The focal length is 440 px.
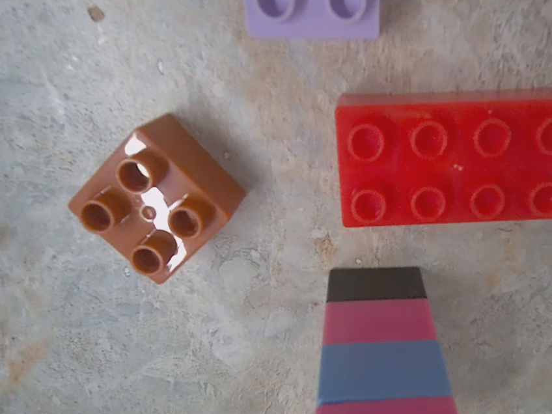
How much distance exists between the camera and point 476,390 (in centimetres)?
15.3

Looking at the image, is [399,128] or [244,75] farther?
[244,75]

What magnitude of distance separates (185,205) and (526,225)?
0.102 m

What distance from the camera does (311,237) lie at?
0.471 feet

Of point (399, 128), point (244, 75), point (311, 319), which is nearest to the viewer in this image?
point (399, 128)

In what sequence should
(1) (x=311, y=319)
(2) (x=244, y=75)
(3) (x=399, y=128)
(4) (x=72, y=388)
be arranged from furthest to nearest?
(4) (x=72, y=388) > (1) (x=311, y=319) > (2) (x=244, y=75) > (3) (x=399, y=128)

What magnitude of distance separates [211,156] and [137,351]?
0.253 ft

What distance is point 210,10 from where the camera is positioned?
4.96 inches

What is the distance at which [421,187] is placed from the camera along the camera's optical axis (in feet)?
0.348

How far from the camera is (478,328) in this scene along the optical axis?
143mm

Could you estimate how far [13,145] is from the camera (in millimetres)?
152

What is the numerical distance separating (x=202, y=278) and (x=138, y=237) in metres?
0.031

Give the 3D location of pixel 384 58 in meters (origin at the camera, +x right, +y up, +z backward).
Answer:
(0.030, 0.038, -0.120)

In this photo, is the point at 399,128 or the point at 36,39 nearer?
the point at 399,128

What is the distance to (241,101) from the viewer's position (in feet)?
0.435

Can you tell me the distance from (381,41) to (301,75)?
0.024 meters

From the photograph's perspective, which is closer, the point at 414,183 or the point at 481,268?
the point at 414,183

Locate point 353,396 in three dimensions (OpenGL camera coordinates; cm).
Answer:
(1.8, -4.0, -9.7)

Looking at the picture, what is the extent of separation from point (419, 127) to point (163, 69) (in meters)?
0.073

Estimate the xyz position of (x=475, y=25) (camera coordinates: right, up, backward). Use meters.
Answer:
(0.054, 0.046, -0.111)

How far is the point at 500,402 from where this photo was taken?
15.3 cm

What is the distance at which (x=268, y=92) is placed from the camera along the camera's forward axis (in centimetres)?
13.0

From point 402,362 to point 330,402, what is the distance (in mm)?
21
